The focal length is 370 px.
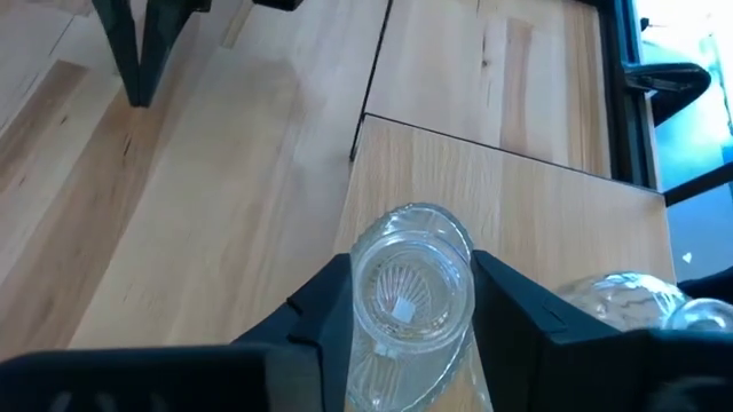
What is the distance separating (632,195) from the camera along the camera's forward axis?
0.764ft

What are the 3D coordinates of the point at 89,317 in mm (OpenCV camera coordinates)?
(-150, 59, 194)

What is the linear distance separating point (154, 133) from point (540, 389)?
0.256 meters

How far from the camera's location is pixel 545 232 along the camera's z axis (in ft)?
0.694

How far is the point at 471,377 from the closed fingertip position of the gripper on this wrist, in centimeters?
9.8

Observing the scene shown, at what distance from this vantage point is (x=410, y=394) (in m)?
0.112

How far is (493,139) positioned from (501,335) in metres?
0.233

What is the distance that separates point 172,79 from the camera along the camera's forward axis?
25.4 centimetres

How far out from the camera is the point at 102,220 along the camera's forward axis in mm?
213

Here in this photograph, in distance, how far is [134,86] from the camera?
0.199m

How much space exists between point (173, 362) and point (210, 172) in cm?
22.0

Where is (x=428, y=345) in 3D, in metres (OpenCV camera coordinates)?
(0.016, 0.042, 0.111)

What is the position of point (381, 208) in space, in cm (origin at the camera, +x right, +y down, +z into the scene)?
(0.4, 0.1, 19.9)

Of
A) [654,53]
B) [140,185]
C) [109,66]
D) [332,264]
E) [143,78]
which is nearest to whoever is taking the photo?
[332,264]

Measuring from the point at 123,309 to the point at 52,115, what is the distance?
0.134m

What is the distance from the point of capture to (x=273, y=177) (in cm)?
24.2

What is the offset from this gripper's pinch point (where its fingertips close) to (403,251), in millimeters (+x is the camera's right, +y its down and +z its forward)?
(-1, -4, 7)

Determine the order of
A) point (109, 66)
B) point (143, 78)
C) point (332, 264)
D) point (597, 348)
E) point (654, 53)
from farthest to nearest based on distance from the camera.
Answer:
point (654, 53) → point (109, 66) → point (143, 78) → point (332, 264) → point (597, 348)

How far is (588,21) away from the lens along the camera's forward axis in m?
0.360

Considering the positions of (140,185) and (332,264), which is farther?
(140,185)

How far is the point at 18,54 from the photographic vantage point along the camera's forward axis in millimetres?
240

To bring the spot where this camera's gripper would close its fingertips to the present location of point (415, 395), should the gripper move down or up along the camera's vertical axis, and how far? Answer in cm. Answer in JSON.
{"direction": "down", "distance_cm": 3.9}

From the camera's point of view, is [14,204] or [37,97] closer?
[14,204]

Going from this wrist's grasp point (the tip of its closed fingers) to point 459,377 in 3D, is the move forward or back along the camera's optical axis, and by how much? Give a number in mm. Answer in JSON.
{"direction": "forward", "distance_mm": 66}

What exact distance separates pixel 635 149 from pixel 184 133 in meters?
0.329

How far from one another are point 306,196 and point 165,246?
87 mm

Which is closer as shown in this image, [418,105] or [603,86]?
[418,105]
